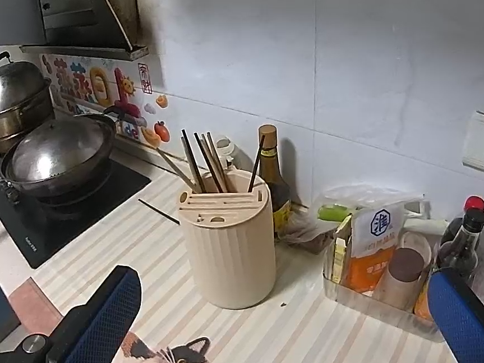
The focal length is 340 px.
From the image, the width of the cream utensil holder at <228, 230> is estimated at 126 mm.
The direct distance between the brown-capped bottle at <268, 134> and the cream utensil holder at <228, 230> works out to 190 mm.
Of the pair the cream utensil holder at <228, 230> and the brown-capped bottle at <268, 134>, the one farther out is the brown-capped bottle.
